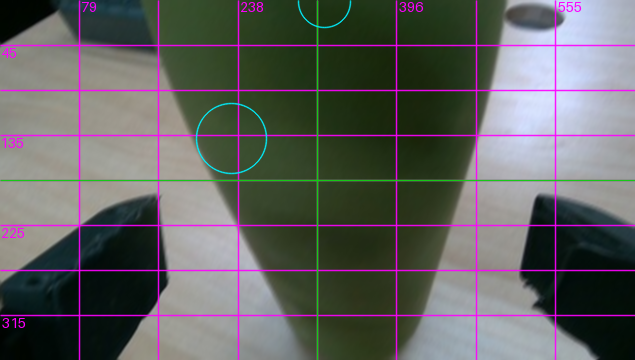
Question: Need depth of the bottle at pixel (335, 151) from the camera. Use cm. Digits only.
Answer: 7.3

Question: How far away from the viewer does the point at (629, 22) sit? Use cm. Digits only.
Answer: 31.7

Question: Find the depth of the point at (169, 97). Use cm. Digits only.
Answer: 32.6

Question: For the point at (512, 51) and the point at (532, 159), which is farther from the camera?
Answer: point at (512, 51)

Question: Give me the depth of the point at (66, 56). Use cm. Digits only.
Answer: 40.1

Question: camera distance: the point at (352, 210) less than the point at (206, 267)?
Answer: yes

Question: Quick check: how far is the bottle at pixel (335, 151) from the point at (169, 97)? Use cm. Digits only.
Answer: 29.5

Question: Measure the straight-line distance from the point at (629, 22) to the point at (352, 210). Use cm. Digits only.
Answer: 37.4

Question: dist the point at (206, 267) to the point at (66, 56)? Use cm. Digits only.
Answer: 34.1

